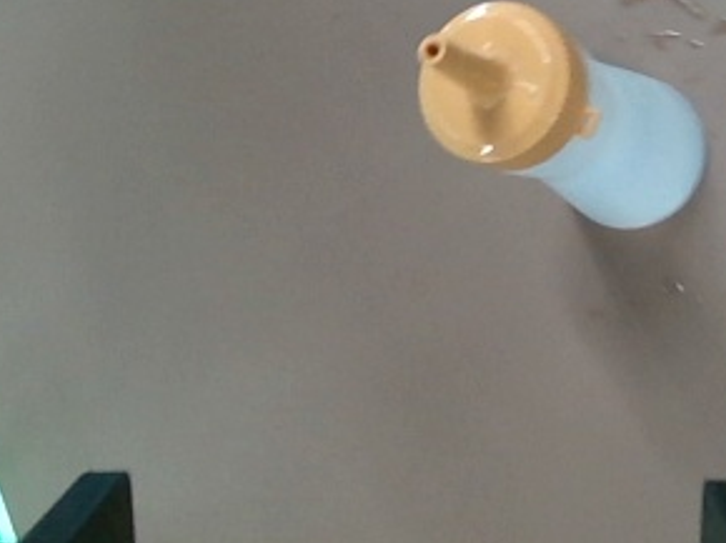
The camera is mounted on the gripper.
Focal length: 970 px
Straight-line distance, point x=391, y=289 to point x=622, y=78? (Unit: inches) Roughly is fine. 7 inches
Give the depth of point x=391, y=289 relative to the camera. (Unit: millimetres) 500 millimetres
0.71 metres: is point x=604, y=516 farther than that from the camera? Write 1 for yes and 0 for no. 0
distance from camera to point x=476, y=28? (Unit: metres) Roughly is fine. 0.30 metres
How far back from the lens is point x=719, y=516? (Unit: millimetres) 135 millimetres
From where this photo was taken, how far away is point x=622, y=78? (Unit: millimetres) 368 millimetres
